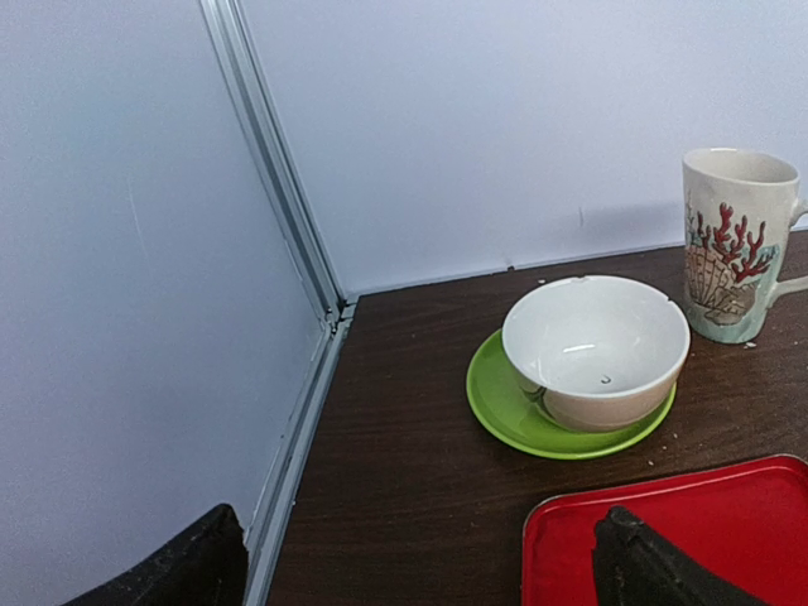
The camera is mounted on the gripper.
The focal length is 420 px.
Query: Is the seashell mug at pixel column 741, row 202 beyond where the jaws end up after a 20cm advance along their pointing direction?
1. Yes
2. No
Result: 2
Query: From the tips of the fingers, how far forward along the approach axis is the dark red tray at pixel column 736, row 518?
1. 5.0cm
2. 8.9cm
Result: 1
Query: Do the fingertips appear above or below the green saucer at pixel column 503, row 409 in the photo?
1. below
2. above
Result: 1
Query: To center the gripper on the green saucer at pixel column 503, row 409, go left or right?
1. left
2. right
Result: 2
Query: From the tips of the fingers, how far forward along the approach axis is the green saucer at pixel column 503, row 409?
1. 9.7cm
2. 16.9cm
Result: 2
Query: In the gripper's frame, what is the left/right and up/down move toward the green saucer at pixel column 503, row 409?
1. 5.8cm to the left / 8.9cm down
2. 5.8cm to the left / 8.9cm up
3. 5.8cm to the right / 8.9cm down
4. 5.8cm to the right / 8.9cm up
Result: 3
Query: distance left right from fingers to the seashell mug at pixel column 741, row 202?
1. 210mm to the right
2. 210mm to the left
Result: 1
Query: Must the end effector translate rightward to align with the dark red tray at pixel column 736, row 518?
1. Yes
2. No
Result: 1
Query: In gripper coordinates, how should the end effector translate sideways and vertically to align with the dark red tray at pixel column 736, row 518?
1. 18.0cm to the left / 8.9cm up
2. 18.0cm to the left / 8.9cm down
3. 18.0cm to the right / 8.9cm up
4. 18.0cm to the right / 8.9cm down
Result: 4
